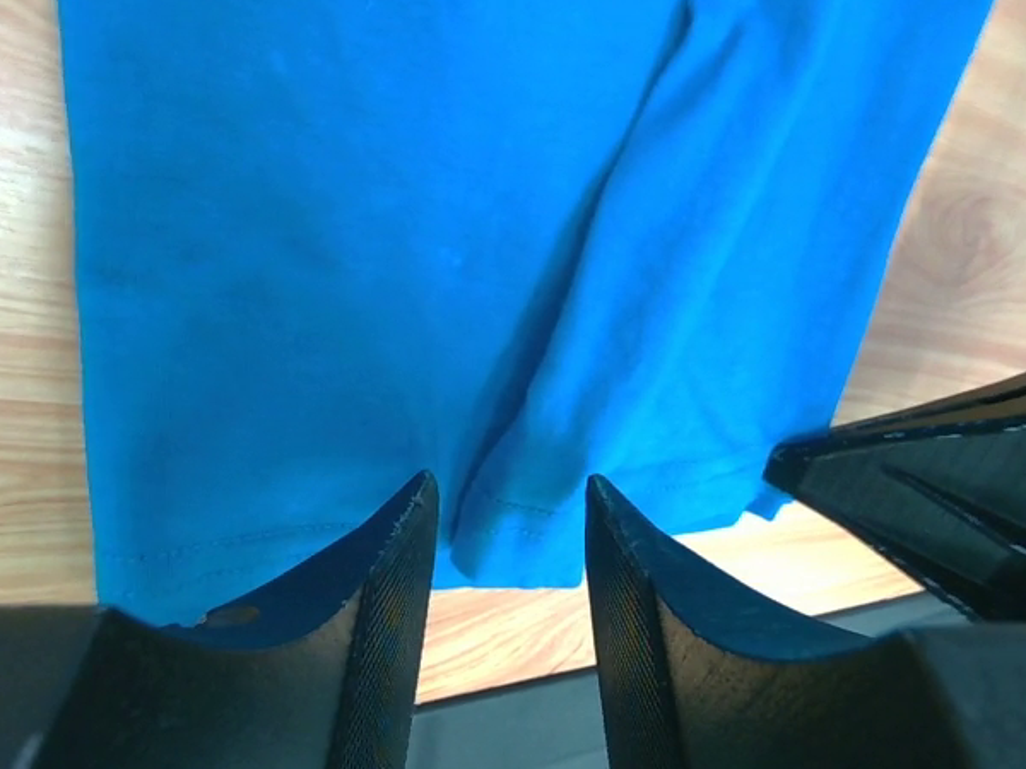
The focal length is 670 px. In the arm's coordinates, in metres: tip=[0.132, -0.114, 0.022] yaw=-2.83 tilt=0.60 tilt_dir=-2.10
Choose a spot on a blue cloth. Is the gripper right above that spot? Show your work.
Blue cloth: pixel (515, 238)
Spot straight below the gripper: (477, 450)
Gap right in the image: about 0.010 m
Gap up in the image: about 0.050 m
Image right, in the arm's axes = (cos(yaw), sin(yaw)) = (cos(-2.83), sin(-2.83)) = (-0.952, -0.307)
Image up, in the arm's axes = (-sin(yaw), cos(yaw)) = (0.307, -0.952)
Move = gap right * image right + gap up * image up = 0.010 * (-0.952, -0.307) + 0.050 * (0.307, -0.952) = (0.006, -0.051) m
Goal = tip + move = (0.132, -0.114) + (0.006, -0.051) = (0.138, -0.165) m
Distance to move = sqrt(0.006^2 + (-0.051)^2) = 0.051 m
Lined up (within 0.02 m)? 0.051 >= 0.02, so no
